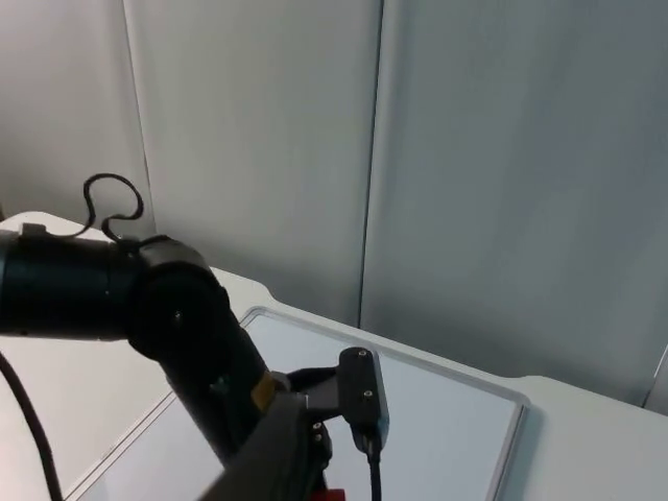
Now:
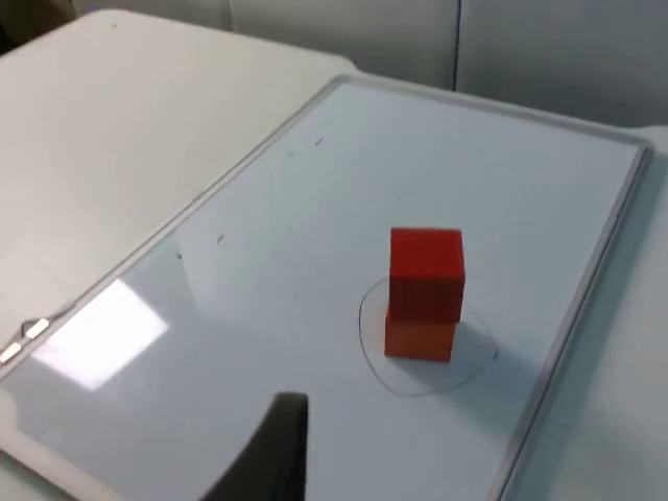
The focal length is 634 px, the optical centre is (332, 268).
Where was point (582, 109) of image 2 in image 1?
[470, 349]
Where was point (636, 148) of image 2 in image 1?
[514, 405]
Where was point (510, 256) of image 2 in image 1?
out of view
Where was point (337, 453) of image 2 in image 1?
out of view
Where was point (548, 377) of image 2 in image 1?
out of view
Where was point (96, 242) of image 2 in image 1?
out of view
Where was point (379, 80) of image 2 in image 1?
[293, 315]
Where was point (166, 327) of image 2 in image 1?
out of view
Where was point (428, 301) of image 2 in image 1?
out of view
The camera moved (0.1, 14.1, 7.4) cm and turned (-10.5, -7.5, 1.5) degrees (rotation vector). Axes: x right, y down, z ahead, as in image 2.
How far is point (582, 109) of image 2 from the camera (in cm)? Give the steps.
In image 1: (470, 349)
Lens distortion: small
Corrected for the turn = (470, 349) rotated by (10.5, 7.5, -1.5) degrees = (560, 228)
Disparity in y = 228 − 109 = 119 px
Pixels from centre = 228 − 268 = -40 px
Depth = (focal length × move down − pixels from centre × move ahead) ÷ disparity = (634 × 14.1 − (-40) × 7.4) ÷ 119 = (8939.4 − (-296)) ÷ 119 = 9235.4 ÷ 119 = 77.6 cm
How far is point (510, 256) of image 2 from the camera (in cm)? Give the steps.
In image 1: out of view, so can't triangulate
Depth ≈ 56.3 cm
